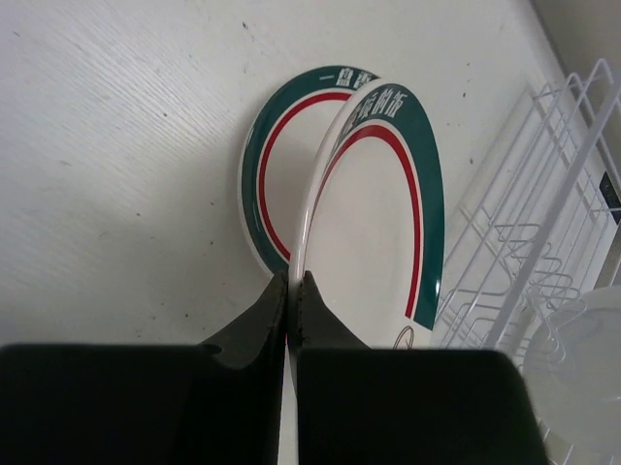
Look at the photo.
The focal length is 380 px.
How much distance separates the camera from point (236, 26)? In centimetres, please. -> 27.7 centimetres.
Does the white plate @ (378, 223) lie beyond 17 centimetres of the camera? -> Yes.
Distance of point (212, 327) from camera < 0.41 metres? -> Yes.
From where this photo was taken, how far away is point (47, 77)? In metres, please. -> 0.222 metres.
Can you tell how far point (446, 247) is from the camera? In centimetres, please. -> 42.3 centimetres.
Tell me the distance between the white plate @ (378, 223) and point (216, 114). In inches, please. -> 5.7 inches.
